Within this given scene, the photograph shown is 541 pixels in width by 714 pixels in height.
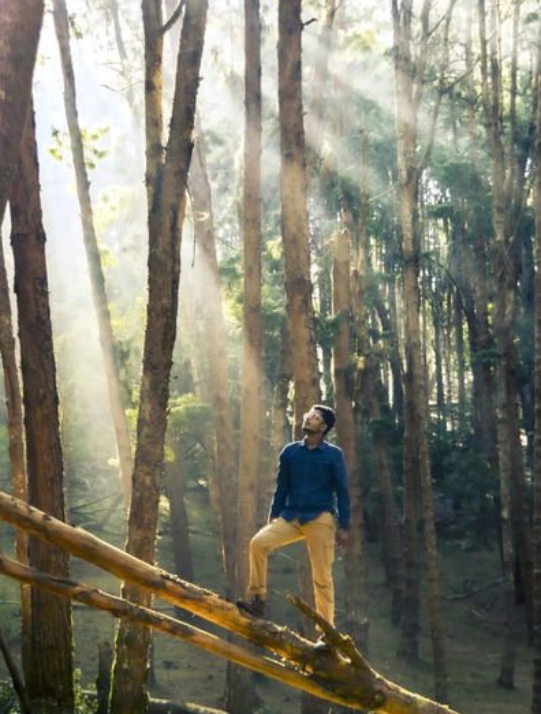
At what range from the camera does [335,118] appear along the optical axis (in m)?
27.0

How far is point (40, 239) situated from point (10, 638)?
41.5ft

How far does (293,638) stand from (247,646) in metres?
11.9

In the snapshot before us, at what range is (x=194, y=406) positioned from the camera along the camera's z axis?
25.8 metres

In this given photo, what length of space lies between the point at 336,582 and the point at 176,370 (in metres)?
8.95

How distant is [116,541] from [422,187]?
1549cm

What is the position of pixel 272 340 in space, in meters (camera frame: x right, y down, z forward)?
(0.06, -0.48, 30.44)

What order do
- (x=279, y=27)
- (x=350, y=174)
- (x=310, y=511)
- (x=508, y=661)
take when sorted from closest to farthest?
1. (x=310, y=511)
2. (x=279, y=27)
3. (x=508, y=661)
4. (x=350, y=174)

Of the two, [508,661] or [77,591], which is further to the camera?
[508,661]

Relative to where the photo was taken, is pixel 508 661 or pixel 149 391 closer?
pixel 149 391

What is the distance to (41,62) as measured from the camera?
18.0 meters

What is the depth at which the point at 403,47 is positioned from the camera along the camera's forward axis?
21010 millimetres

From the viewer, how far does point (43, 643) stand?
946 cm

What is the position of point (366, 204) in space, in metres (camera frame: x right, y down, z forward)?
(2.06, -3.27, 22.39)

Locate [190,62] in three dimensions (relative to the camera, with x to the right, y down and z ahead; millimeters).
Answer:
(-745, -2751, 9771)

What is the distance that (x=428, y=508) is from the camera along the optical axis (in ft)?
63.0

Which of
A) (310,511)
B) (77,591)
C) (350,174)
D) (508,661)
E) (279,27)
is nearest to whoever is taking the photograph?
(77,591)

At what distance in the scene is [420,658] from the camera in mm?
22737

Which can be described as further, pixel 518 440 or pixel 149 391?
pixel 518 440

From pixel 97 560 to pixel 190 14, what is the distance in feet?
18.4

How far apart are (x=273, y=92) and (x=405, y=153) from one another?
14648mm

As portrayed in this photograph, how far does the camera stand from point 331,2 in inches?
694

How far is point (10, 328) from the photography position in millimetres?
13080
